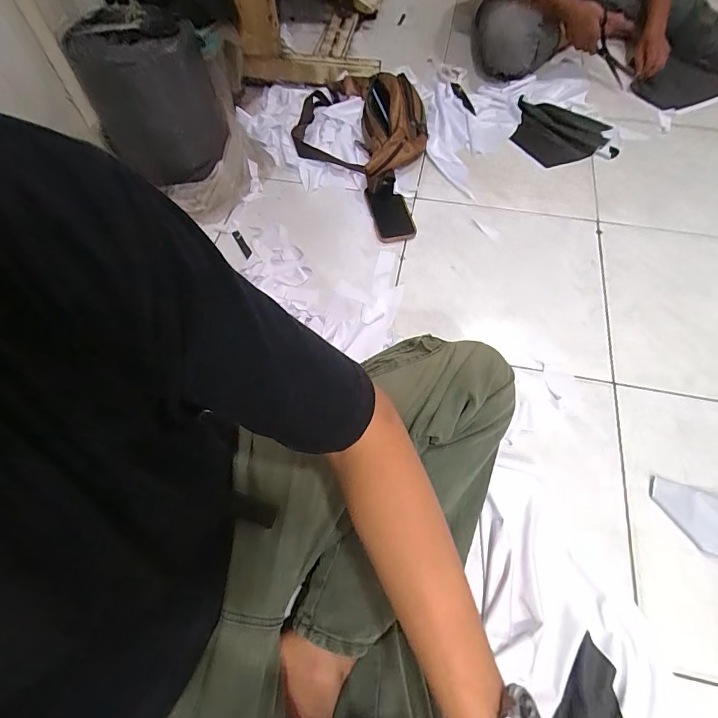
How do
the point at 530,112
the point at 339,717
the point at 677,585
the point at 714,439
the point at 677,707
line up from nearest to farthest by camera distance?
the point at 339,717 → the point at 677,707 → the point at 677,585 → the point at 714,439 → the point at 530,112

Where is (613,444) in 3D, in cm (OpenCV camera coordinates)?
(40.5, 13.6, 64.9)

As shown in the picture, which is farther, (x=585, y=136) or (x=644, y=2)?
(x=644, y=2)

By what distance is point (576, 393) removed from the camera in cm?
69.2

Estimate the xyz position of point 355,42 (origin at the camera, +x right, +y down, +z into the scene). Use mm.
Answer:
(-11, -1068, 1377)

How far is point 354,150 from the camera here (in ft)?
3.347

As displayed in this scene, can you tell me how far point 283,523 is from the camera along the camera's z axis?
1.512ft

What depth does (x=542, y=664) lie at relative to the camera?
49.8 cm

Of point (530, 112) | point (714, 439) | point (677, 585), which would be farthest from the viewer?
point (530, 112)

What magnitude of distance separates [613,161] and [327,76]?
30.57 inches

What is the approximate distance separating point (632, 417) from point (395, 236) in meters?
0.562

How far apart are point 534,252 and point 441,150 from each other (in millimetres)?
395

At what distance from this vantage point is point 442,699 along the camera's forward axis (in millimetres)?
275

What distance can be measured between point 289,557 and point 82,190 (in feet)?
1.320

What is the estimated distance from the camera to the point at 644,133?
39.45 inches

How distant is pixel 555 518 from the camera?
0.584 meters

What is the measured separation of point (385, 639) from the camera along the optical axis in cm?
46.4

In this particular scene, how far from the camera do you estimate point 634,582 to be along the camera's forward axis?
550mm

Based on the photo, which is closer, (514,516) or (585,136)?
(514,516)

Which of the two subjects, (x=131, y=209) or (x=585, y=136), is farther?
(x=585, y=136)

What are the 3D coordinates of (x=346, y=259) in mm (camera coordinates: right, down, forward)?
(-25, -206, 849)

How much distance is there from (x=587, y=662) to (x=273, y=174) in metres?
1.096

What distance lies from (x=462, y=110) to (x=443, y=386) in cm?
98.5
